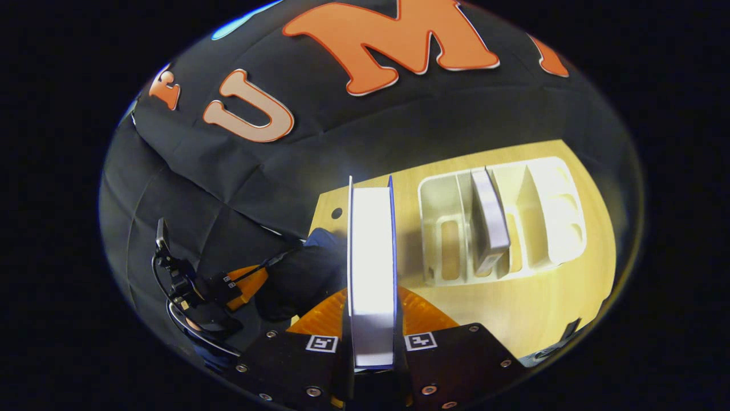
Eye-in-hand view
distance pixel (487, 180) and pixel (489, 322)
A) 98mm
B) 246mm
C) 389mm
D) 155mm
C

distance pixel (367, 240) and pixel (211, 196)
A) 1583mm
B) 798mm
B

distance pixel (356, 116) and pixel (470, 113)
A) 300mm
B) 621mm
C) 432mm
A

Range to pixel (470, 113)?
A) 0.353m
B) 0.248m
A

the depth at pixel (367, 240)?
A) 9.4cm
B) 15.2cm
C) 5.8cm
B

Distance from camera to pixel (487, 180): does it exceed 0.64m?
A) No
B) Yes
A

